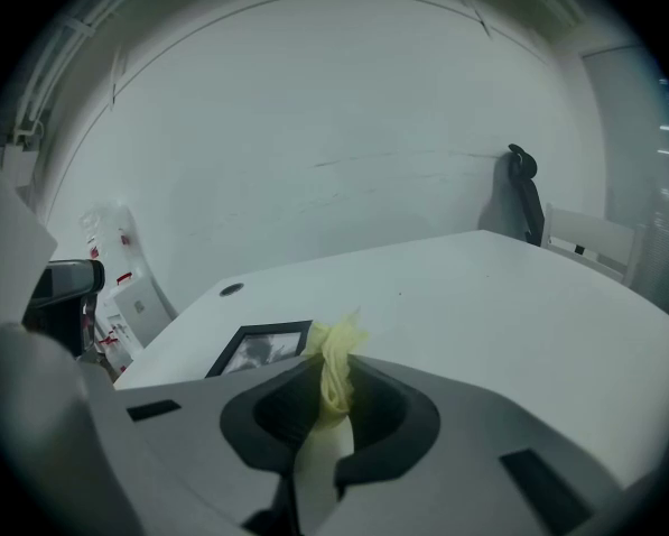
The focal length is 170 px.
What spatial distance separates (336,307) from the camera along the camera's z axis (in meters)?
0.257

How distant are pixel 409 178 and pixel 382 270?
52.6 cm

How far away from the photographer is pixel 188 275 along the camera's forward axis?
2.581ft

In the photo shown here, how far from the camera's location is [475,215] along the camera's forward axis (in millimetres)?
678

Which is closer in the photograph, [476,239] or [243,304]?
[243,304]

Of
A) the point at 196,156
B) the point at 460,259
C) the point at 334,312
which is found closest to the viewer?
the point at 334,312

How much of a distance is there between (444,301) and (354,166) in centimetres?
60.9

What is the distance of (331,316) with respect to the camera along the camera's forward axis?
0.240 meters

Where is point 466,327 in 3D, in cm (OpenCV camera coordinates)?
(15.4, 7.0, 16.2)

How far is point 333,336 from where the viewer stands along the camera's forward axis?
112 mm

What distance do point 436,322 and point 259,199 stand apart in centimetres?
74.0

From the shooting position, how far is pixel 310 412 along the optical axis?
8.5 centimetres

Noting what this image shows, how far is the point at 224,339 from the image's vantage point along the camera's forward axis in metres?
0.230

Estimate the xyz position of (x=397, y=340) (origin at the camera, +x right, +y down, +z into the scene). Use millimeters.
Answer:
(70, 82, 176)

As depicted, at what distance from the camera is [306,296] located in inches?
12.05

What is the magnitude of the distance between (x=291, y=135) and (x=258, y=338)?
0.723 meters

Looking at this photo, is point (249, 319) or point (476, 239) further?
point (476, 239)

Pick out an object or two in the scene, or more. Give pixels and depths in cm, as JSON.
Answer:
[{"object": "crumpled yellow cloth", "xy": [336, 354], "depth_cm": 10.4}]
